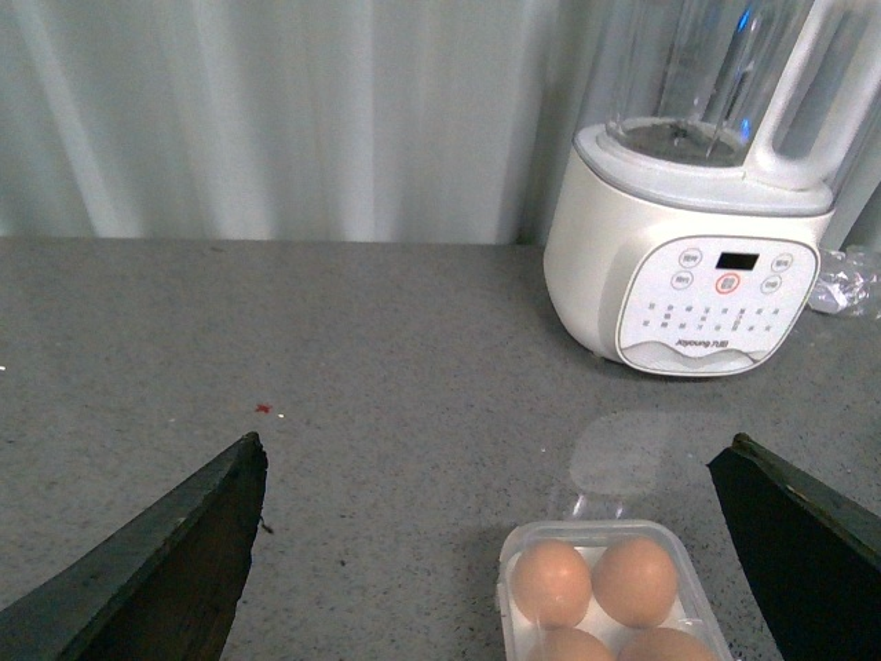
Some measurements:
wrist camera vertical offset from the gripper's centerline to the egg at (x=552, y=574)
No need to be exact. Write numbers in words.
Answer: Down: seventeen centimetres
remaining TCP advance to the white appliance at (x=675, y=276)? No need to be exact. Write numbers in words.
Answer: Thirty-two centimetres
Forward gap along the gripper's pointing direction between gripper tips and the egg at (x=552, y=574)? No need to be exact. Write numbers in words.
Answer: Ten centimetres
